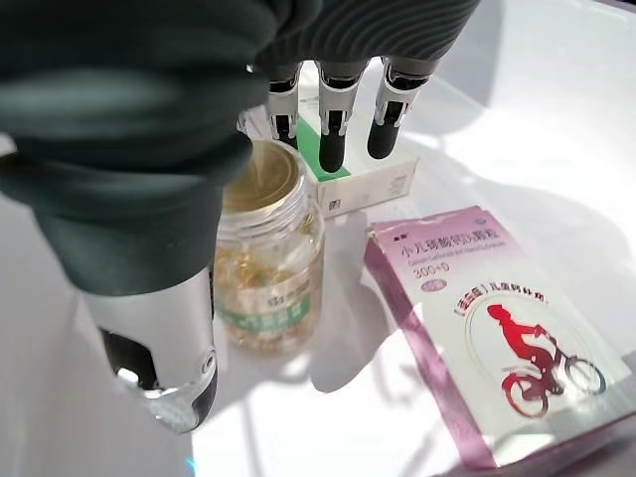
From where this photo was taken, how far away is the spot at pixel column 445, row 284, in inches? Roughly 6.5 inches from the viewpoint.
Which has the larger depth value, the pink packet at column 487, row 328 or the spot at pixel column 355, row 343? I'd go with the spot at pixel column 355, row 343.
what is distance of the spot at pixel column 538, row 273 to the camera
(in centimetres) Estimated at 16.8 centimetres.
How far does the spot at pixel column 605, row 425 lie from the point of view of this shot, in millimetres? Looks like 128 millimetres.
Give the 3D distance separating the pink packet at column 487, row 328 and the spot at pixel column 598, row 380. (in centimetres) Close to 5.0 centimetres.
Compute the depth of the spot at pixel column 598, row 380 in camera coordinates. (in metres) It's about 0.137 metres away.
